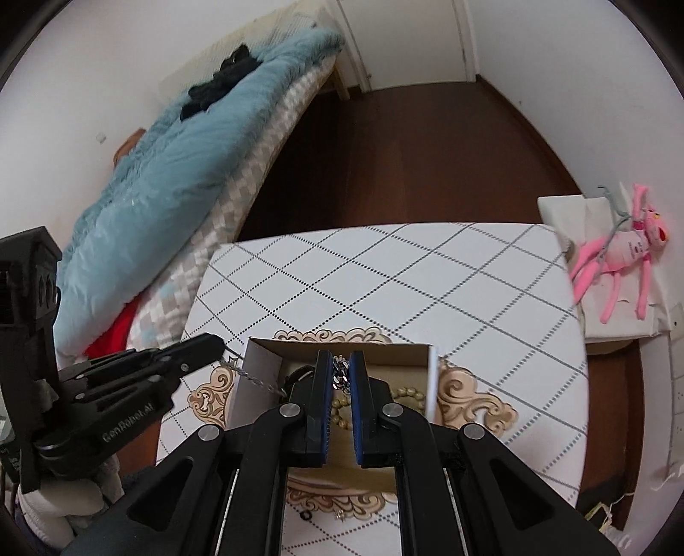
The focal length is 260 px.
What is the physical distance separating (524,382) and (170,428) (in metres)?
0.463

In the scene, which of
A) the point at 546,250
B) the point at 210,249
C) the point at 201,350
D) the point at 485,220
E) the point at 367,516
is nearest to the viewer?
the point at 201,350

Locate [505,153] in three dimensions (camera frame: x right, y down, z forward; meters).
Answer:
(0.761, -0.630, 0.908)

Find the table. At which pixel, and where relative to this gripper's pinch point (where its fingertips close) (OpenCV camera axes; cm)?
[428, 278], offset (10.0, -5.1, 16.1)

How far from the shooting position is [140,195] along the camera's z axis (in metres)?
0.385

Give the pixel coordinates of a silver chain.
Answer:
[252, 379]

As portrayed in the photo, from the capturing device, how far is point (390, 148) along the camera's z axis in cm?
113.1

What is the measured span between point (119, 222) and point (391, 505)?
0.599 metres

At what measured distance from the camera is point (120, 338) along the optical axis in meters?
0.353

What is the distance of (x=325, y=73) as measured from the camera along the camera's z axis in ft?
3.423

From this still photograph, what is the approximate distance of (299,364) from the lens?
0.283 meters

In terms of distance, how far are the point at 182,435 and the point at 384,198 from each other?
983 mm

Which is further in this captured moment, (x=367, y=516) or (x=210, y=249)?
(x=210, y=249)

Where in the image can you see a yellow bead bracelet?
(406, 391)

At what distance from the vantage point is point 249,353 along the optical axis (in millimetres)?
242

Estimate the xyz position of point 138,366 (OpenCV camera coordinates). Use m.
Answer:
(-0.147, 0.055, 0.145)

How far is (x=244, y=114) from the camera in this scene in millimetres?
546

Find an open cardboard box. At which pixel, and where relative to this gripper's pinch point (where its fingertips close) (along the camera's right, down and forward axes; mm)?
[261,355], offset (-82, 30, 129)

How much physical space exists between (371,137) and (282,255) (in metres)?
1.175

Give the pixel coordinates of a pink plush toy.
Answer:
(620, 252)

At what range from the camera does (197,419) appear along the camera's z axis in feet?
0.962

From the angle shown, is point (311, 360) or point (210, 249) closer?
point (311, 360)
